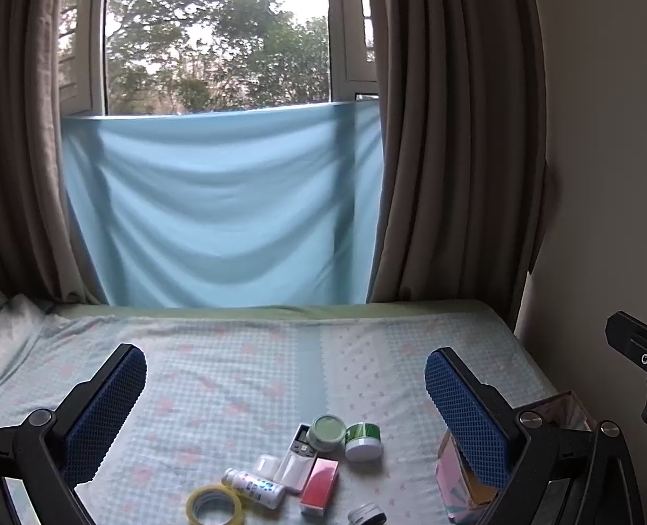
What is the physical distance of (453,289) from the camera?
1110mm

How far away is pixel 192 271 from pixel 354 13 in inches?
41.52

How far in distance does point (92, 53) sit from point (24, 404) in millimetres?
1088

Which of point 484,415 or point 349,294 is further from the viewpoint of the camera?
point 349,294

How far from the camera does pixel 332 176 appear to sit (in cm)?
107.7

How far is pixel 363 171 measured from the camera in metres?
1.079

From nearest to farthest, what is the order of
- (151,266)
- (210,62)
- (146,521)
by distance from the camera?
(146,521) < (210,62) < (151,266)

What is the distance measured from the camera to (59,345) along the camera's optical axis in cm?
81.3

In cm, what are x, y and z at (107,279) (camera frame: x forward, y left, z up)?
(114.4, 87.9, -7.2)

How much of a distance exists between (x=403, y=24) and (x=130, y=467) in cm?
123.7

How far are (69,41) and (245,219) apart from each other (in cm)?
91.1

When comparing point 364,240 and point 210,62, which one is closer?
point 210,62

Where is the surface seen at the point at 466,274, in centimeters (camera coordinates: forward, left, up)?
(110.0, -50.9, -4.4)

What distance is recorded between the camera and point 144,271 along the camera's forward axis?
45.32 inches

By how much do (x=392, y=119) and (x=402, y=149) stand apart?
0.090 meters

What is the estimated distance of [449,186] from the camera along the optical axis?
95.9 centimetres

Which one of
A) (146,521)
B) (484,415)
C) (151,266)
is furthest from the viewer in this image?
(151,266)

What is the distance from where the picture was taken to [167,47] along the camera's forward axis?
809mm

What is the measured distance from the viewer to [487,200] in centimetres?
98.7

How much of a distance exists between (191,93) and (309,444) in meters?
1.047

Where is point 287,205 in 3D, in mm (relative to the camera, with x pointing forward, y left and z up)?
(1103, 122, 192)

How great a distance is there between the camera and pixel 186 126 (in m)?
0.951
